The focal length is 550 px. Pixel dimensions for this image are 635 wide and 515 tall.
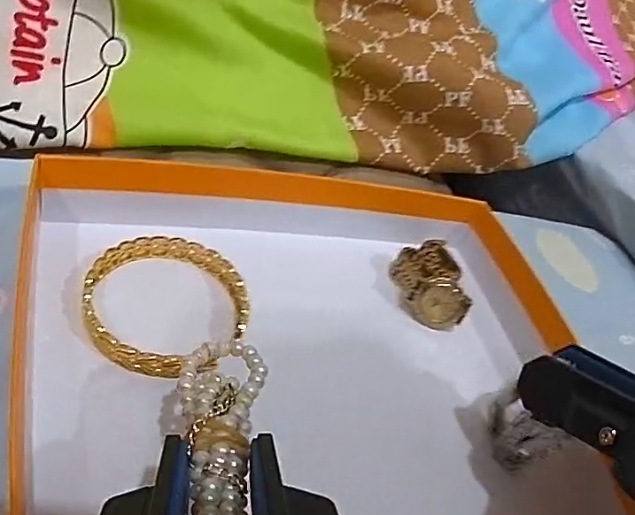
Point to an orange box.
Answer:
(25, 301)

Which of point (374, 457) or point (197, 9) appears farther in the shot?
point (197, 9)

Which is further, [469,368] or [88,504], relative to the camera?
[469,368]

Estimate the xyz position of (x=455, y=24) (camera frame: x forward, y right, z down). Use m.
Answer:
(0.369, 0.107, -0.171)

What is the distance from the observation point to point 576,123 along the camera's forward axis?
0.395 meters

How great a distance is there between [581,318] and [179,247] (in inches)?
8.56

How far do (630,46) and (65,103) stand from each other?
58.4 centimetres

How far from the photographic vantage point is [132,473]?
13.5 centimetres

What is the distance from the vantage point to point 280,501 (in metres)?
0.087

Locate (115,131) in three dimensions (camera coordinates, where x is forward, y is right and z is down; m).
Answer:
(0.268, -0.104, -0.068)

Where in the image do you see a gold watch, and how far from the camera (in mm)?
(430, 285), 223 mm

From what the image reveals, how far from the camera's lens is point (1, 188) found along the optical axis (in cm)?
19.2

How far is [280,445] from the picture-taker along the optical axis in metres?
0.160

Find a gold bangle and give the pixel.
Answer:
(165, 301)

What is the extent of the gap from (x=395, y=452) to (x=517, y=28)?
369 mm

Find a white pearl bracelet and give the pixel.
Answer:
(218, 487)

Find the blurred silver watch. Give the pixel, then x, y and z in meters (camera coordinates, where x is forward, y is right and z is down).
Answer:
(514, 434), at (0.180, 0.073, 0.061)

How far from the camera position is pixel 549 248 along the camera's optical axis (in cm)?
32.0

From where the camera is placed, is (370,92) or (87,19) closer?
(87,19)

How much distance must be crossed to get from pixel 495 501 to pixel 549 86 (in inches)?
12.56

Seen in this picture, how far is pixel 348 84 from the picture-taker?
13.55 inches

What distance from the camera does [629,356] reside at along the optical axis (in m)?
0.272
